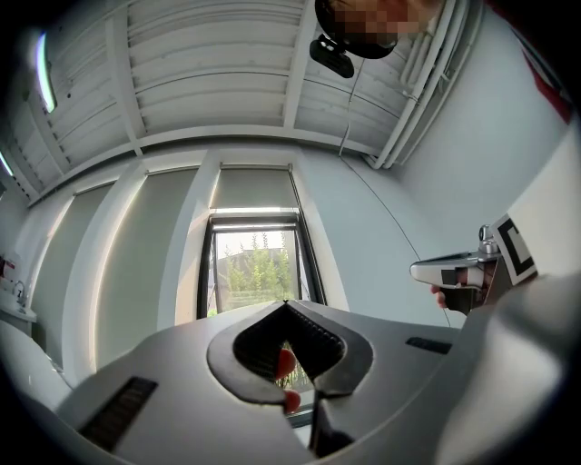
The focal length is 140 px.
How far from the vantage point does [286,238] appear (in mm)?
1182

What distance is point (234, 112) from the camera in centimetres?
106.6

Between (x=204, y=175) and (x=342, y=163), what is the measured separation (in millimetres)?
1379

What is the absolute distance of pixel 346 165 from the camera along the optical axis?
4.495 feet

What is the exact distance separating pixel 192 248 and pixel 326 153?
62.82 inches

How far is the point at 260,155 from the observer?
4.156ft

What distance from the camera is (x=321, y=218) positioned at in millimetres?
837

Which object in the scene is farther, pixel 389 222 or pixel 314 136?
pixel 314 136

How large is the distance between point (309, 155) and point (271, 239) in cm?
94.7

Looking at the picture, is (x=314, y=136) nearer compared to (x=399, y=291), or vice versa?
(x=399, y=291)

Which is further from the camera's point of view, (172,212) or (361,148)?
(361,148)

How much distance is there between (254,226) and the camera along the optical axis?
3.555 feet

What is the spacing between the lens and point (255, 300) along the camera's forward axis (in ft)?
3.35

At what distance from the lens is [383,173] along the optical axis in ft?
5.09

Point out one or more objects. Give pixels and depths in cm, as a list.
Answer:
- pale panel [252,188]: 118.5 cm

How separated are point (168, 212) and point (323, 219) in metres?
1.19

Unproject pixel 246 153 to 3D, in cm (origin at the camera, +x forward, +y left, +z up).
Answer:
(121.6, 43.1, 79.3)

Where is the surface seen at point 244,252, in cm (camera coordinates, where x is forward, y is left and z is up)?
(107.8, 36.8, -15.5)
